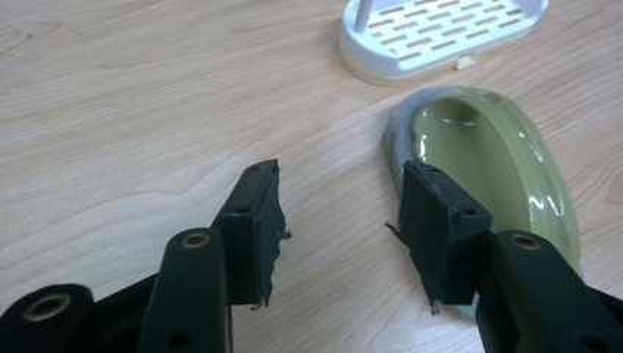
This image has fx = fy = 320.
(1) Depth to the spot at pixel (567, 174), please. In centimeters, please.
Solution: 20.5 centimeters
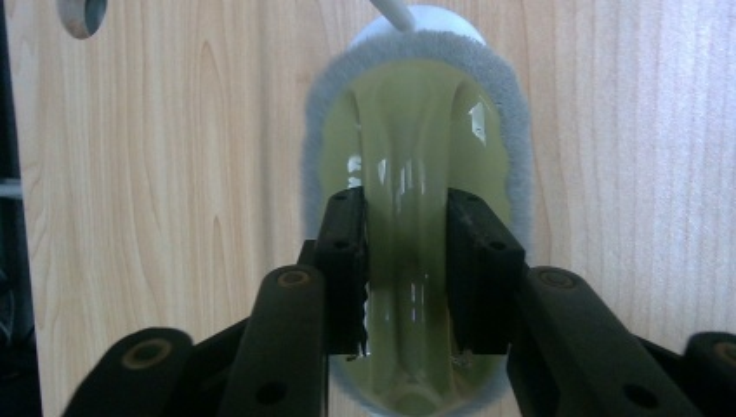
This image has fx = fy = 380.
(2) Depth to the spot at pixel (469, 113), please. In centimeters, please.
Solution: 11.3 centimeters
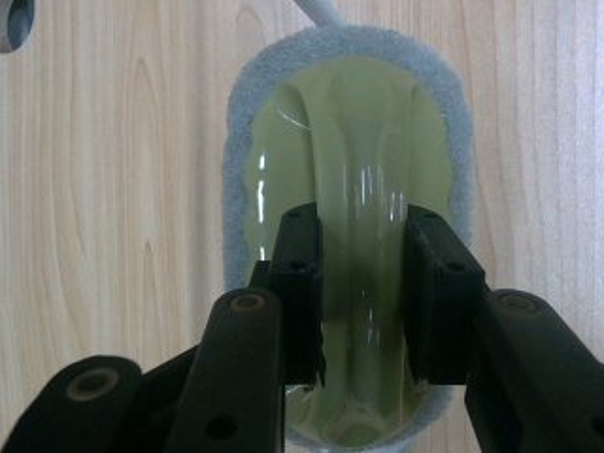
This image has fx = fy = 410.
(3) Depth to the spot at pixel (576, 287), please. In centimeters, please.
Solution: 15.3 centimeters
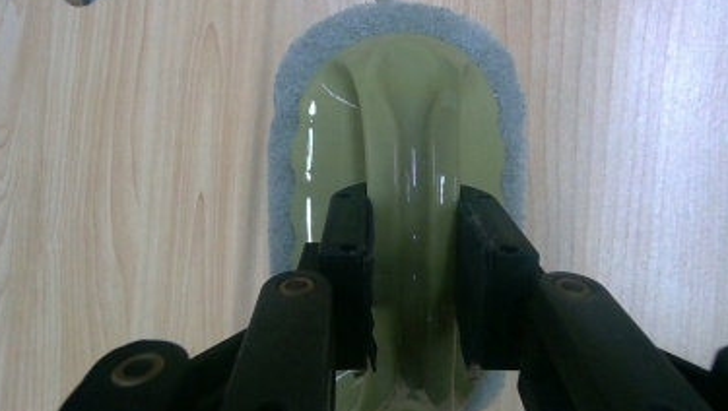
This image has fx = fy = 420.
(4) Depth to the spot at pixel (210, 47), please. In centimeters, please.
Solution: 24.4 centimeters
